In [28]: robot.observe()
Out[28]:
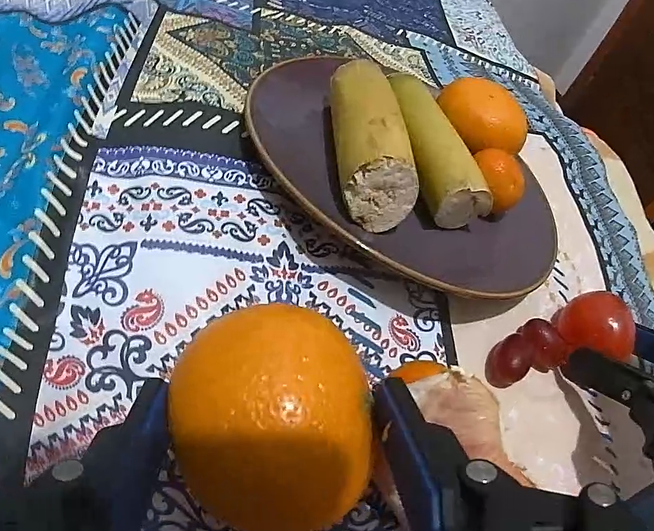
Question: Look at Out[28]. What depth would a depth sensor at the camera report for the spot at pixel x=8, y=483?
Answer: About 0.086 metres from the camera.

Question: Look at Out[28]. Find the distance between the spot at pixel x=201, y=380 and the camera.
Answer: It's roughly 0.100 metres from the lens.

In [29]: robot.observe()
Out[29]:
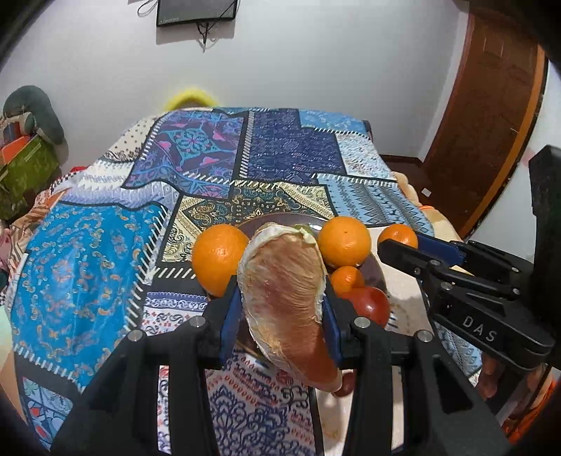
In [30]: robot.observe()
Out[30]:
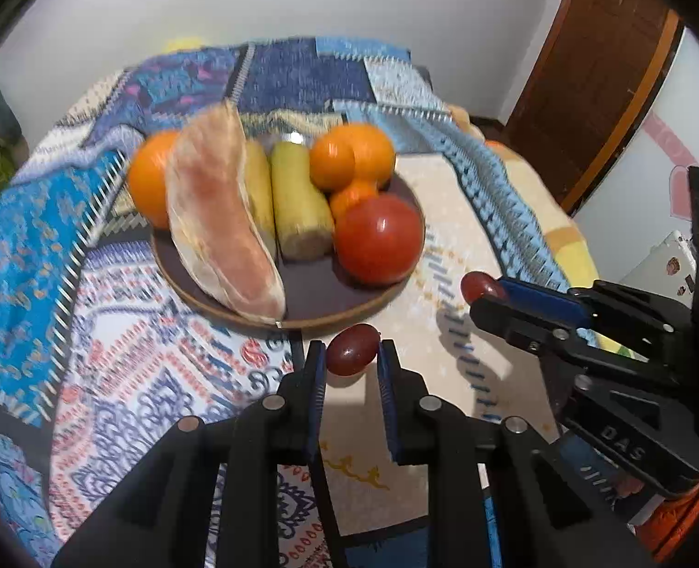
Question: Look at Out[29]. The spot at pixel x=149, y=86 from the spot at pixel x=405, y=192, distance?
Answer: Just about 1.263 metres.

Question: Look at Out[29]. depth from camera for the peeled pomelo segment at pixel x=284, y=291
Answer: Somewhere near 0.096 metres.

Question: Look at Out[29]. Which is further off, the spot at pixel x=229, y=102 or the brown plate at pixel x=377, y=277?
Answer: Probably the spot at pixel x=229, y=102.

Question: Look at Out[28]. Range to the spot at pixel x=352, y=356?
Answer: I'd say 0.116 metres.

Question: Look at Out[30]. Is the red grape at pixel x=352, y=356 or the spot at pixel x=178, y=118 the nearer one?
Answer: That would be the red grape at pixel x=352, y=356.

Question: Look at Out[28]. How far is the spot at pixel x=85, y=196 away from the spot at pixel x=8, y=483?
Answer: 0.121 metres

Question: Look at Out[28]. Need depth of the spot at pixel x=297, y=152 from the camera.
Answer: Depth: 0.200 metres.

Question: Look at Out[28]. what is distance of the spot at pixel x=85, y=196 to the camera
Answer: Estimated at 0.162 metres.

